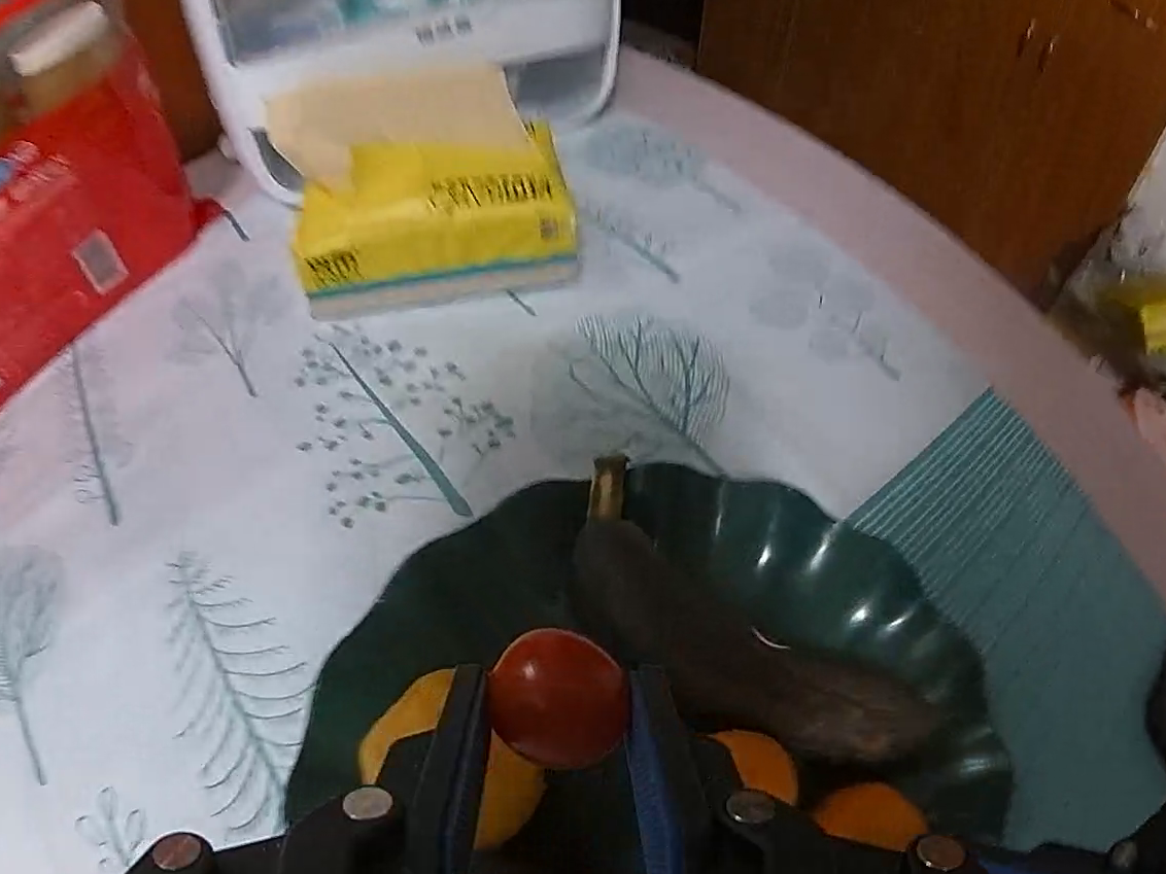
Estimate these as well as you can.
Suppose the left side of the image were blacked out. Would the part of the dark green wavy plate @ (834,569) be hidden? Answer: No
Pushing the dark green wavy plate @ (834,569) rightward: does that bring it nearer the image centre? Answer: No
